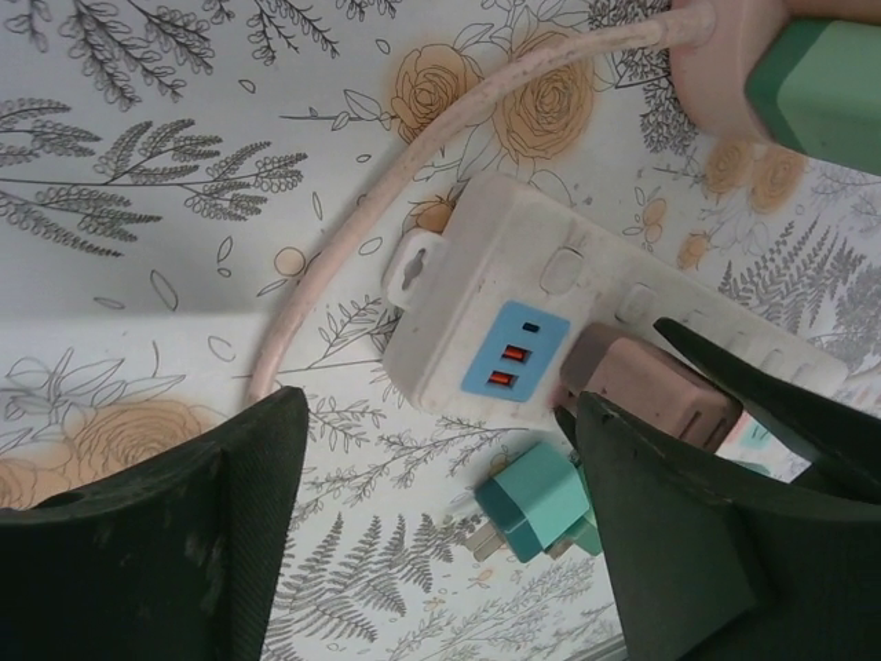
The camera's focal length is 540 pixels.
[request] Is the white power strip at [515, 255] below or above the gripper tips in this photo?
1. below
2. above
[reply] 2
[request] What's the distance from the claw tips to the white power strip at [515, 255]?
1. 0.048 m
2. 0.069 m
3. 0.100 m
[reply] 1
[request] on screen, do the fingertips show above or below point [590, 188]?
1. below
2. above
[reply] 1
